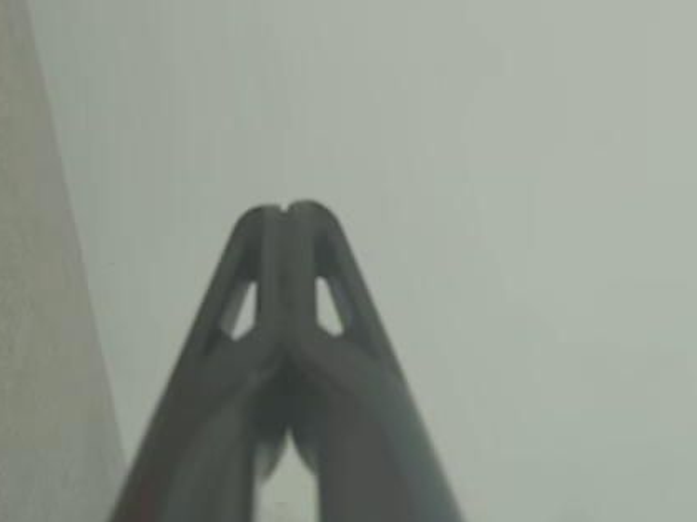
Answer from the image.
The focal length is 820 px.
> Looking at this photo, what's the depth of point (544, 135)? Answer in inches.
Around 25.9 inches.
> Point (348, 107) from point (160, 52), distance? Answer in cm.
My estimate is 15.0 centimeters.
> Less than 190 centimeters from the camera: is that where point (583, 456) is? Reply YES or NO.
YES
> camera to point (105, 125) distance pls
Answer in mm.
631 millimeters, roughly.
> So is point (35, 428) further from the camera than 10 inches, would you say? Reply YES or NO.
YES
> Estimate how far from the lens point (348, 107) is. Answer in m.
Close to 0.632 meters.
